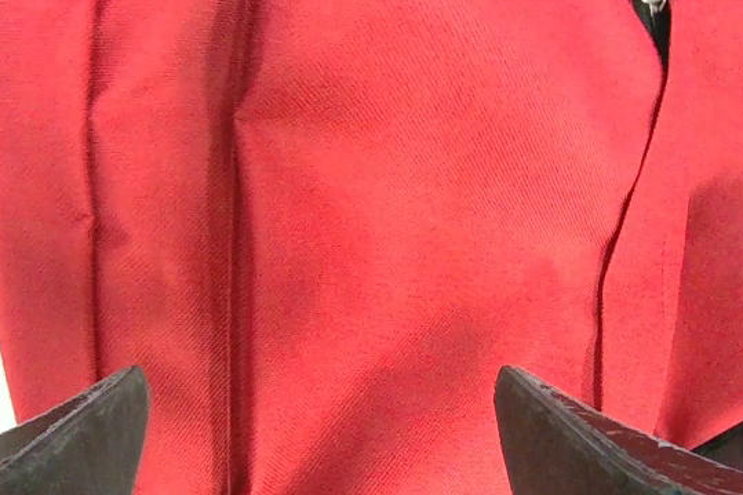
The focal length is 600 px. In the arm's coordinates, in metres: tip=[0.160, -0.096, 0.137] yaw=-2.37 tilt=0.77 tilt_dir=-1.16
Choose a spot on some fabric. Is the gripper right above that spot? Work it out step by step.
Fabric: pixel (354, 189)
Spot straight below the gripper: (287, 354)
Gap right in the picture ≈ 0.021 m
Gap up in the picture ≈ 0.048 m
Picture right, in the arm's axes = (cos(yaw), sin(yaw)) = (cos(-2.37), sin(-2.37)) = (-0.717, -0.697)
Picture up, in the arm's axes = (-sin(yaw), cos(yaw)) = (0.697, -0.717)
Move = gap right · picture right + gap up · picture up = 0.021 · (-0.717, -0.697) + 0.048 · (0.697, -0.717) = (0.018, -0.049) m
New position = tip + move = (0.160, -0.096) + (0.018, -0.049) = (0.178, -0.145) m
Distance to move = √(0.018² + (-0.049)²) = 0.052 m
Lined up (within 0.02 m)? 0.052 ≥ 0.02, so no
